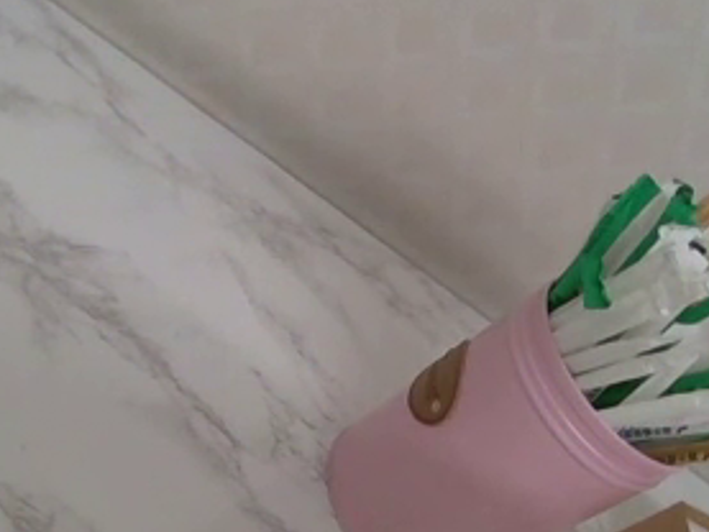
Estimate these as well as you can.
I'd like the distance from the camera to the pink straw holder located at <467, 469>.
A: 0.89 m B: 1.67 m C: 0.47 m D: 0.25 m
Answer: C
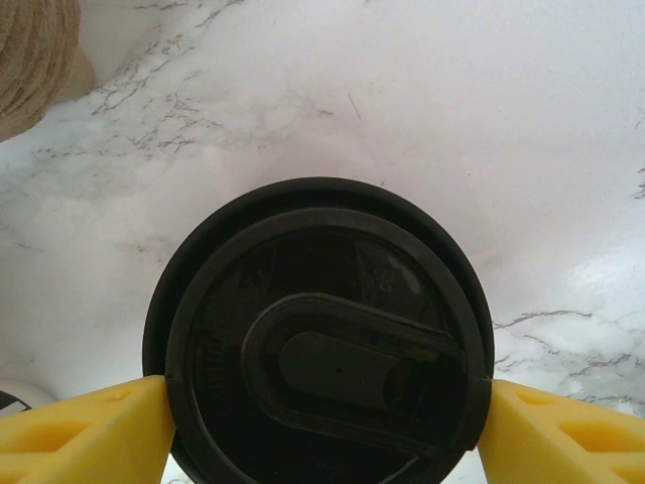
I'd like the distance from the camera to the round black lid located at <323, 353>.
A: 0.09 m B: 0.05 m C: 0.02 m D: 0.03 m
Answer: A
